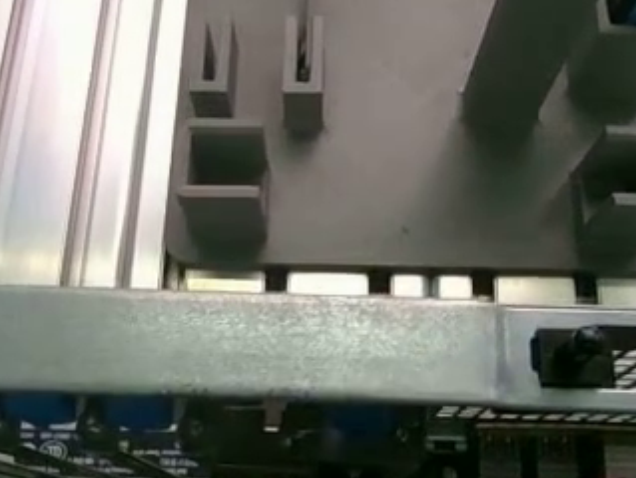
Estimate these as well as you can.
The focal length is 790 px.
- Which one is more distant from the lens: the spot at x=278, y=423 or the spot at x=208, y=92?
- the spot at x=208, y=92
